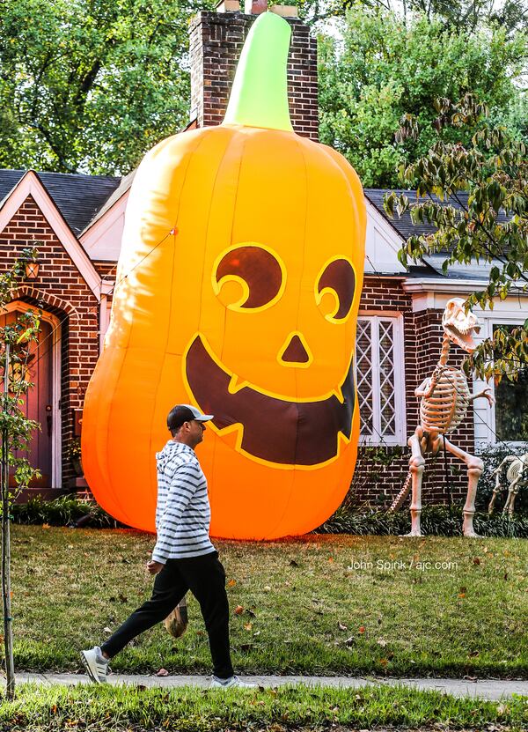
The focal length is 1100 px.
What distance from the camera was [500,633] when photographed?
338 inches

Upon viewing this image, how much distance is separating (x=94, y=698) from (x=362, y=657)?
2.35 meters

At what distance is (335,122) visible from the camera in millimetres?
28516

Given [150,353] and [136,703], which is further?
[150,353]

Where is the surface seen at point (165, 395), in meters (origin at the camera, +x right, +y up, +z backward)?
(-0.98, -0.30, -10.98)

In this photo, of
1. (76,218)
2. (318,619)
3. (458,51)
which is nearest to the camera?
(318,619)

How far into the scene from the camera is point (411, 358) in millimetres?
16656

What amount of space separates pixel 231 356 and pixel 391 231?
653 cm

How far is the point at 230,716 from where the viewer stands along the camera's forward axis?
5.82 metres

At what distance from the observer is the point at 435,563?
427 inches

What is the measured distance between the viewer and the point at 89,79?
100ft

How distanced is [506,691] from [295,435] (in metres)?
4.44

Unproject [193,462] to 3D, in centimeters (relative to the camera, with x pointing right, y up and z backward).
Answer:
(-41, -55, -636)

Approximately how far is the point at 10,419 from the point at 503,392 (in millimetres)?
12365

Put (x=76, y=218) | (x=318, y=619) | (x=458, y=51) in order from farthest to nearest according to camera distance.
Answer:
1. (x=458, y=51)
2. (x=76, y=218)
3. (x=318, y=619)

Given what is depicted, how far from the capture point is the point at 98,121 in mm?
29406

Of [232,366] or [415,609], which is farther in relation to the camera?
[232,366]

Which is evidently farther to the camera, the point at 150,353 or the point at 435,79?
the point at 435,79

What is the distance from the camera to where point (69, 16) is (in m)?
29.1

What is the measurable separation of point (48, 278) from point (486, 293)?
7522 mm

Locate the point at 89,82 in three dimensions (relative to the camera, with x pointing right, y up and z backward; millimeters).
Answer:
(-4820, 7819, -30484)

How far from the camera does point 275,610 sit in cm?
872

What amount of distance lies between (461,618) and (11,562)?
402cm
